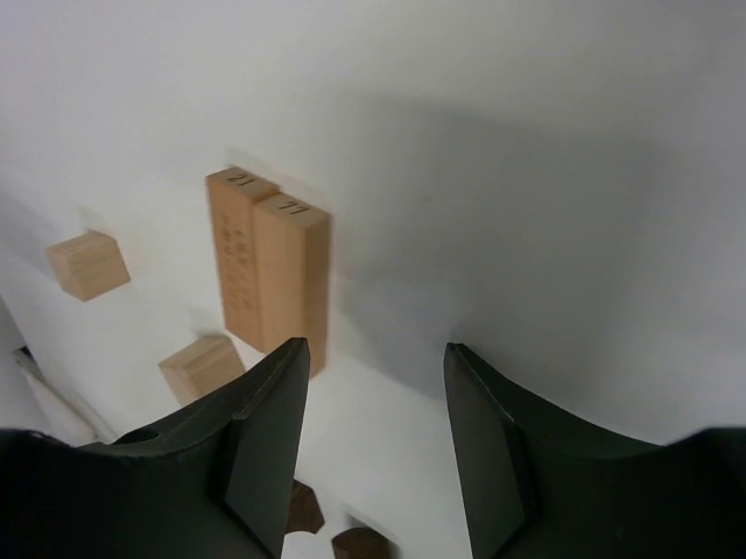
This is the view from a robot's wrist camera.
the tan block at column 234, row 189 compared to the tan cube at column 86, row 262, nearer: tan block
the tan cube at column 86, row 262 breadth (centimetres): 4
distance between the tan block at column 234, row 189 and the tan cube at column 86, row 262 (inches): 6
